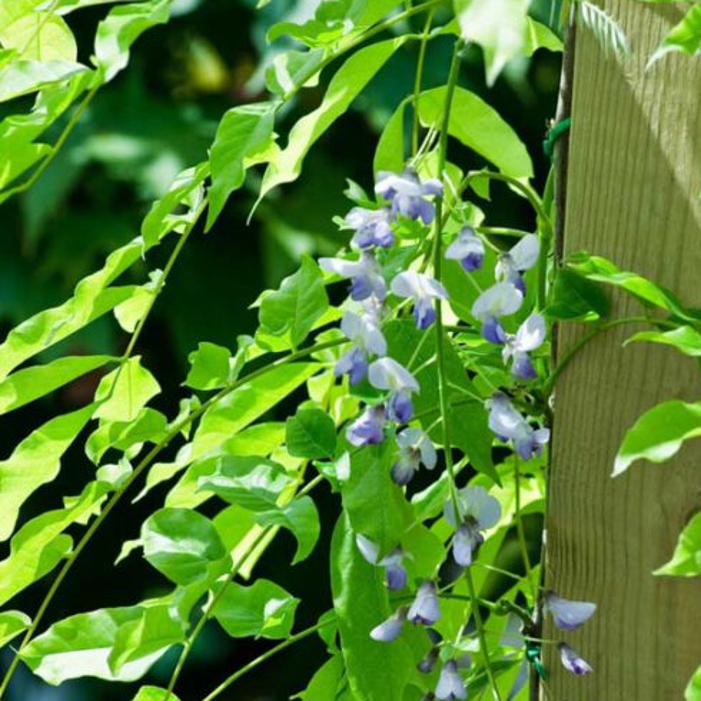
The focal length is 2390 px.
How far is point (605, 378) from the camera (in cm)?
76.0
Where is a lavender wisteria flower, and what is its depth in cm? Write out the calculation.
Position in the image: (471, 521)
Edges: (459, 565), (479, 485)
Apparent size = √((479 - 459)² + (565 - 485)²) = 82 px
True size ≈ 2.4 cm
Depth = focal length · true size / apparent size = 2390 · 2.4 / 82 = 70.0 cm
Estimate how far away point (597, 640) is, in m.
0.766
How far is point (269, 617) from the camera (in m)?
0.760
